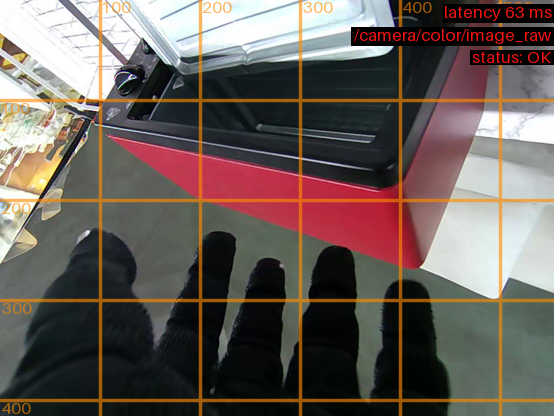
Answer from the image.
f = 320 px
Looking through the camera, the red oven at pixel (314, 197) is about 23.6 centimetres away.
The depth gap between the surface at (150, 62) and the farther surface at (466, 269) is 17.2 centimetres.
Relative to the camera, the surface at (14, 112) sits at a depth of 196.8 centimetres.
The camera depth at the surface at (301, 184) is 22.0 centimetres.
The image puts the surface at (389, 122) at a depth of 17.8 centimetres.
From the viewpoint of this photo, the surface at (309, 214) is 28.4 centimetres away.
